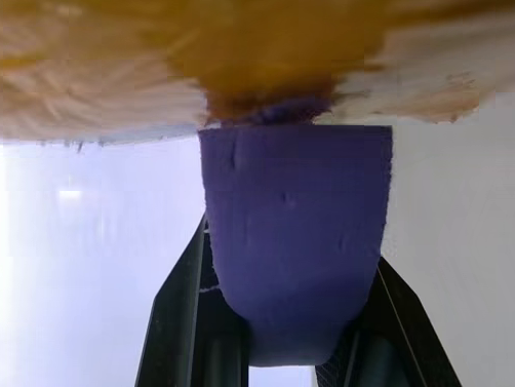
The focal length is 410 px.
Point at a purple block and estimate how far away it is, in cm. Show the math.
Pixel: (298, 192)
Edge pixels: (213, 247), (381, 242)
Span in pixels = √((381 - 213)² + (247 - 242)²) = 168 px
Physical span ≈ 2.5 cm
Distance = focal length · physical span / span in pixels = 410 · 2.5 / 168 = 6.1 cm
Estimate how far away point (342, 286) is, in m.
0.06
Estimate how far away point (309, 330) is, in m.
0.06
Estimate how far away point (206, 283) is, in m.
0.06
